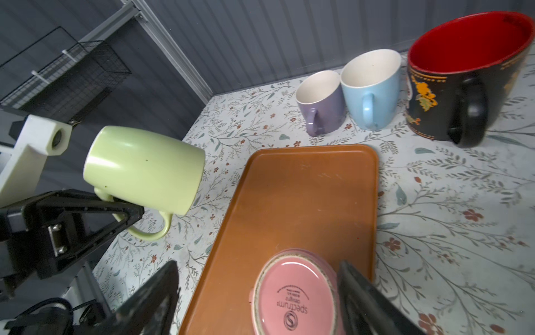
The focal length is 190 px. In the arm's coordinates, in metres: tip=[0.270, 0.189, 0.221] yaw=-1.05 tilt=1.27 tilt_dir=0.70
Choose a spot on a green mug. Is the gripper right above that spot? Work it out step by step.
Green mug: at (142, 166)
Spot straight below the gripper: (309, 301)
Offset right in the picture ≈ -0.119 m
Offset up in the picture ≈ 0.100 m
Picture right, in the arm's axes = (cos(yaw), sin(yaw)) = (cos(-1.05), sin(-1.05)) = (0.498, -0.867)
Picture up, in the arm's axes = (-sin(yaw), cos(yaw)) = (0.867, 0.498)
Move = offset right * picture right + offset up * picture up = -0.119 * (0.498, -0.867) + 0.100 * (0.867, 0.498) = (0.027, 0.153) m
New position = tip + move = (0.270, 0.189) + (0.027, 0.153) = (0.297, 0.342) m
Length of the move = sqrt(0.027^2 + 0.153^2) = 0.155 m
Lined up (within 0.02 m)? 0.155 >= 0.02, so no
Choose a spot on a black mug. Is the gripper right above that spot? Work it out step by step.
Black mug: at (467, 57)
Spot straight below the gripper: (309, 301)
Offset right in the picture ≈ 0.264 m
Offset up in the picture ≈ 0.251 m
Picture right, in the arm's axes = (cos(yaw), sin(yaw)) = (cos(-1.05), sin(-1.05)) = (0.498, -0.867)
Picture up, in the arm's axes = (-sin(yaw), cos(yaw)) = (0.867, 0.498)
Move = offset right * picture right + offset up * picture up = 0.264 * (0.498, -0.867) + 0.251 * (0.867, 0.498) = (0.349, -0.104) m
New position = tip + move = (0.270, 0.189) + (0.349, -0.104) = (0.619, 0.085) m
Length of the move = sqrt(0.349^2 + (-0.104)^2) = 0.364 m
Lined up (within 0.02 m)? 0.364 >= 0.02, so no
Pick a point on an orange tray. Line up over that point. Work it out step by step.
Orange tray: at (303, 203)
Spot straight below the gripper: (309, 301)
Offset right in the picture ≈ -0.014 m
Offset up in the picture ≈ 0.151 m
Picture right, in the arm's axes = (cos(yaw), sin(yaw)) = (cos(-1.05), sin(-1.05)) = (0.498, -0.867)
Picture up, in the arm's axes = (-sin(yaw), cos(yaw)) = (0.867, 0.498)
Move = offset right * picture right + offset up * picture up = -0.014 * (0.498, -0.867) + 0.151 * (0.867, 0.498) = (0.124, 0.087) m
New position = tip + move = (0.270, 0.189) + (0.124, 0.087) = (0.394, 0.276) m
Length of the move = sqrt(0.124^2 + 0.087^2) = 0.151 m
Lined up to begin with (within 0.02 m)? 0.151 >= 0.02, so no
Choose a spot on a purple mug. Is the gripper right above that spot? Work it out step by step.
Purple mug: at (313, 106)
Spot straight below the gripper: (309, 301)
Offset right in the picture ≈ 0.053 m
Offset up in the picture ≈ 0.276 m
Picture right, in the arm's axes = (cos(yaw), sin(yaw)) = (cos(-1.05), sin(-1.05)) = (0.498, -0.867)
Picture up, in the arm's axes = (-sin(yaw), cos(yaw)) = (0.867, 0.498)
Move = offset right * picture right + offset up * picture up = 0.053 * (0.498, -0.867) + 0.276 * (0.867, 0.498) = (0.266, 0.091) m
New position = tip + move = (0.270, 0.189) + (0.266, 0.091) = (0.536, 0.280) m
Length of the move = sqrt(0.266^2 + 0.091^2) = 0.281 m
Lined up (within 0.02 m)? 0.281 >= 0.02, so no
